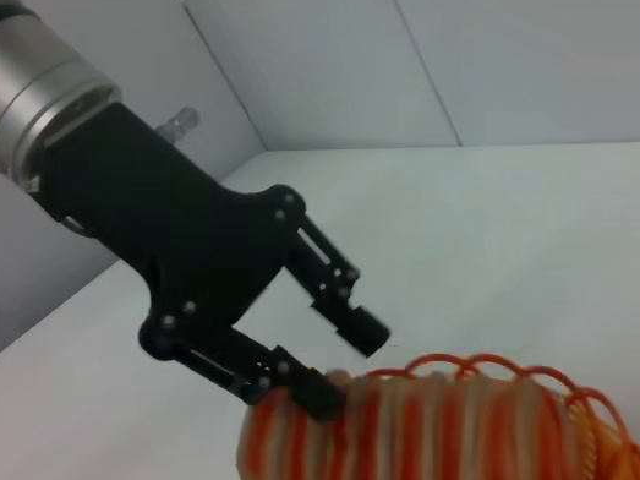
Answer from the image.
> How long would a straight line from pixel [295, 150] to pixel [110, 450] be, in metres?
approximately 0.501 m
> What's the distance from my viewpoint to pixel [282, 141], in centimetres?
approximately 99.0 cm
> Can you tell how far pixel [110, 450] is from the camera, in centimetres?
approximately 57.5 cm
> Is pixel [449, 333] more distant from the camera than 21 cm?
yes
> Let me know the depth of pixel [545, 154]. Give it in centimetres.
approximately 60.3 cm
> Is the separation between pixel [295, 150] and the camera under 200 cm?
yes
